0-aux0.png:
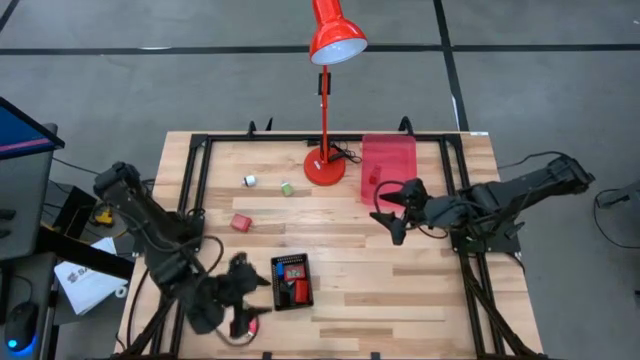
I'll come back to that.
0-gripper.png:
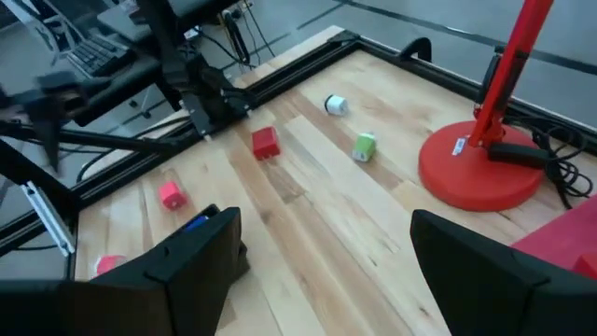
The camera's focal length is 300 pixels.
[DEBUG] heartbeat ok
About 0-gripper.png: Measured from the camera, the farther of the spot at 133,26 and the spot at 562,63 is the spot at 562,63.
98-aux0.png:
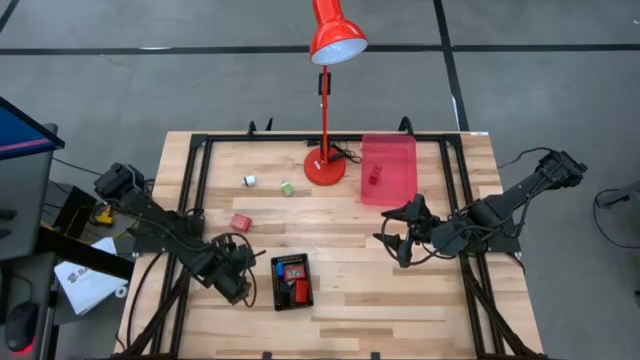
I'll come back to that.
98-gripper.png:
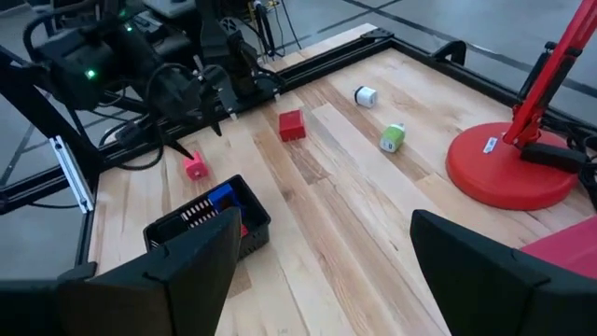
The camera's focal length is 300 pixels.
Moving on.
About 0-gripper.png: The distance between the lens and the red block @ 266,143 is 55 centimeters.
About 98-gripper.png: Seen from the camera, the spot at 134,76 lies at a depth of 38 centimeters.
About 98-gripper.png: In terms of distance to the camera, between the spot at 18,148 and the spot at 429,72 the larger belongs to the spot at 18,148.
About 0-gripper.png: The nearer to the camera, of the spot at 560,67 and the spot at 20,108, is the spot at 20,108.
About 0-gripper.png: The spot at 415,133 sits 50 centimeters from the camera.
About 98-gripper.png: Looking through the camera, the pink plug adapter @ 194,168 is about 53 centimeters away.
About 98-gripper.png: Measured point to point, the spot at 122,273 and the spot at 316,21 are 382 centimeters apart.
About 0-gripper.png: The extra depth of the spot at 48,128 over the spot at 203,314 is 24 centimeters.
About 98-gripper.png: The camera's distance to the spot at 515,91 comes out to 50 centimeters.
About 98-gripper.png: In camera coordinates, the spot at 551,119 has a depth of 44 centimeters.
